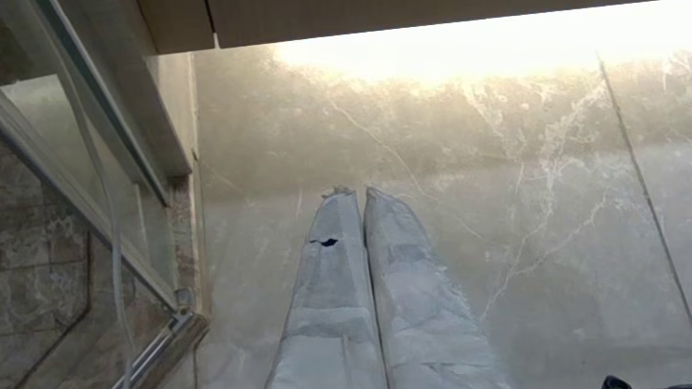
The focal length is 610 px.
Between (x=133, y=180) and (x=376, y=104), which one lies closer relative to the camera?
(x=133, y=180)

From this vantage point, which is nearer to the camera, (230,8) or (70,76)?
(70,76)

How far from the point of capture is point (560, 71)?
0.865 meters

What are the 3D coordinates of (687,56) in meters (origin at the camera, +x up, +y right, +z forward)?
(0.189, 0.471, 0.886)

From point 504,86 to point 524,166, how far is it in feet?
0.405

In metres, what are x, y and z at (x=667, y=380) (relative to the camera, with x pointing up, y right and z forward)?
(-0.212, 0.362, 0.692)

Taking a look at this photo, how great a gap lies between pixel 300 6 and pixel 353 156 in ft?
0.877

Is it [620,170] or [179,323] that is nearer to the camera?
[179,323]

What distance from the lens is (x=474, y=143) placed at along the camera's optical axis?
81.1 cm

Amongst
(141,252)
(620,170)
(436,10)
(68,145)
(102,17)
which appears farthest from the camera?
(620,170)

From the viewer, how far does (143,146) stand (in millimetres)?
599

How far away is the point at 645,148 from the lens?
2.687ft

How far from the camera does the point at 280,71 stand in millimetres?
847

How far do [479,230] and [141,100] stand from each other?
1.408 ft

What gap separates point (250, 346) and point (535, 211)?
1.285 ft

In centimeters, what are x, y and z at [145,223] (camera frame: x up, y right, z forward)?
(-3.0, -20.6, 59.4)

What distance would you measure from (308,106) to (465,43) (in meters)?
0.244

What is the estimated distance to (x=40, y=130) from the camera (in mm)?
334

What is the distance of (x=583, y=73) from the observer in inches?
34.10

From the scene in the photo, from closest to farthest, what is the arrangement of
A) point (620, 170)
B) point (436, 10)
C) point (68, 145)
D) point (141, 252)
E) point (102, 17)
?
point (68, 145)
point (102, 17)
point (141, 252)
point (436, 10)
point (620, 170)

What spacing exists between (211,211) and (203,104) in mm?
160

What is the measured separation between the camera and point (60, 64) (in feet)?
1.330

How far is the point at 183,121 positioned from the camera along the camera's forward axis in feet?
2.276
